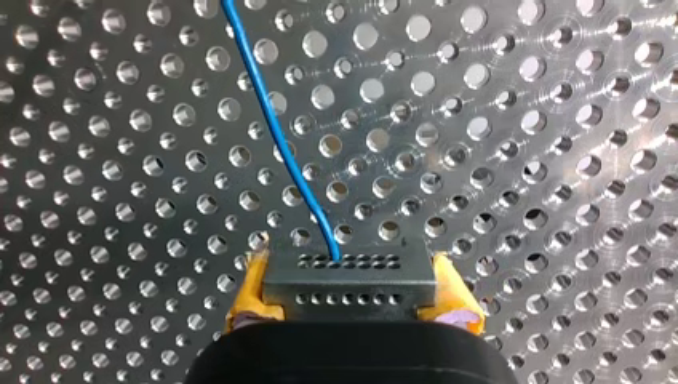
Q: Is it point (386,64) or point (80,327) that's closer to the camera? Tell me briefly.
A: Weighing point (386,64) against point (80,327) for camera distance, the nearer is point (386,64).
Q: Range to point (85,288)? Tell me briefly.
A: The range from the camera to point (85,288) is 24.2 cm.
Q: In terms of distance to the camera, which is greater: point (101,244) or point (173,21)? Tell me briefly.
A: Of point (101,244) and point (173,21), the more remote from the camera is point (101,244).
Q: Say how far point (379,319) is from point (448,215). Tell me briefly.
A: Point (379,319) and point (448,215) sit about 10.0 cm from each other.
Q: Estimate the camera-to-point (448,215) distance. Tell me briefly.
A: The camera is separated from point (448,215) by 20.5 cm.
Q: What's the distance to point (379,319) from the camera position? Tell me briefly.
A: Point (379,319) is at a depth of 11.5 cm.
